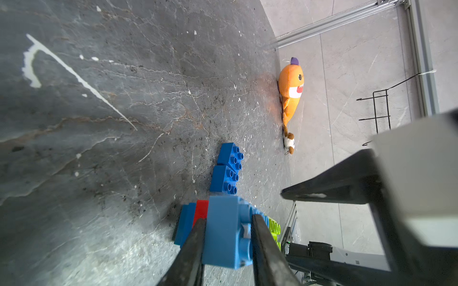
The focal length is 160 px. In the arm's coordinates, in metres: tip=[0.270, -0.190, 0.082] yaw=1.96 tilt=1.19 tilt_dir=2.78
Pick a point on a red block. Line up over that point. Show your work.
Red block: pixel (202, 204)
Where the gripper would land: (228, 227)
Error right in the image: about 0.019 m, ignoring height (the point only appears left of the landing spot because of the viewpoint)
Error up in the image: about 0.009 m
Image right, in the arm's axes = (cos(yaw), sin(yaw)) = (cos(1.96), sin(1.96)) = (-0.379, 0.925)
Image up, in the arm's axes = (-sin(yaw), cos(yaw)) = (-0.925, -0.379)
Move = error right * image right + error up * image up = 0.019 * (-0.379, 0.925) + 0.009 * (-0.925, -0.379) = (-0.016, 0.014) m
Target = tip + move = (0.270, -0.190) + (-0.016, 0.014) = (0.254, -0.176) m
Distance to move = sqrt((-0.016)^2 + 0.014^2) = 0.021 m
Already lined up (within 0.02 m)? 0.021 >= 0.02, so no
